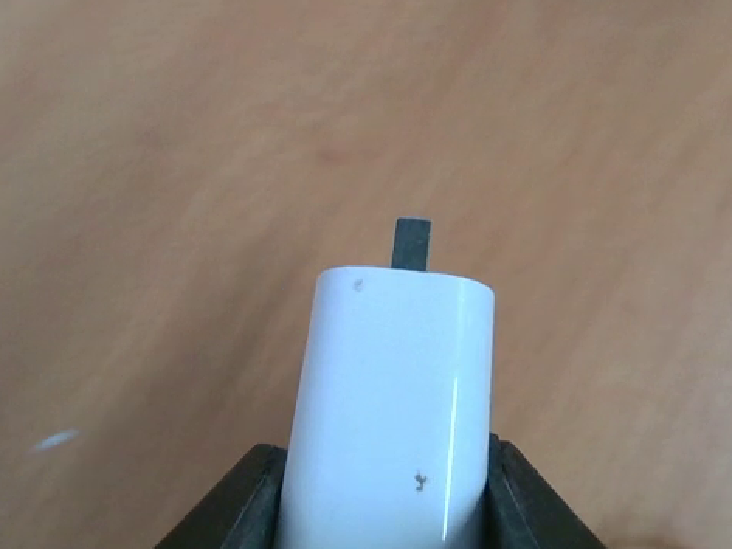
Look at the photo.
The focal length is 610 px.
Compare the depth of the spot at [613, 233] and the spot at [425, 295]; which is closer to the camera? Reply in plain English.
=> That's the spot at [425, 295].
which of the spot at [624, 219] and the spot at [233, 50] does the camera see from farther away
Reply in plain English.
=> The spot at [233, 50], by depth.
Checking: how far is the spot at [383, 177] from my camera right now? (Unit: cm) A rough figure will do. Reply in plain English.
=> 17 centimetres or so.
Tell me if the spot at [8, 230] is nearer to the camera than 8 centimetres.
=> no
